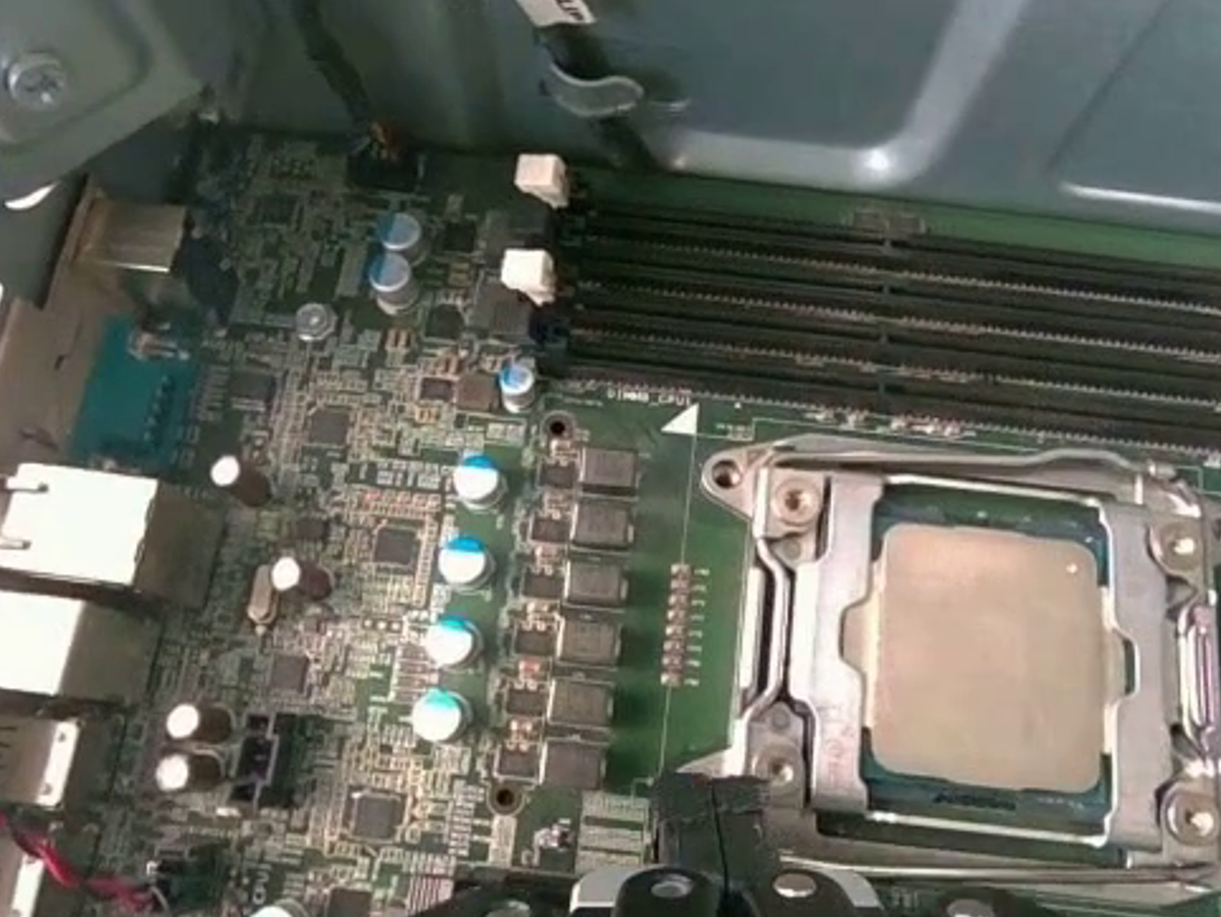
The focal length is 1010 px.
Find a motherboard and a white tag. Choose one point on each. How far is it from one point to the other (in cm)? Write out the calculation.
Motherboard: pixel (495, 639), depth: about 17.7 cm
White tag: pixel (545, 3), depth: about 16.6 cm
Difference across the image: about 10.8 cm
Depth difference = 17.7 - 16.6 = 1.1 cm
Distance = sqrt(difference across the image^2 + depth difference^2) = sqrt(10.8^2 + 1.1^2) = 10.9 cm
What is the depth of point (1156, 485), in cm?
18.5
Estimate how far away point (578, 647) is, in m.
0.17
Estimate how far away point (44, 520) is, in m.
0.15
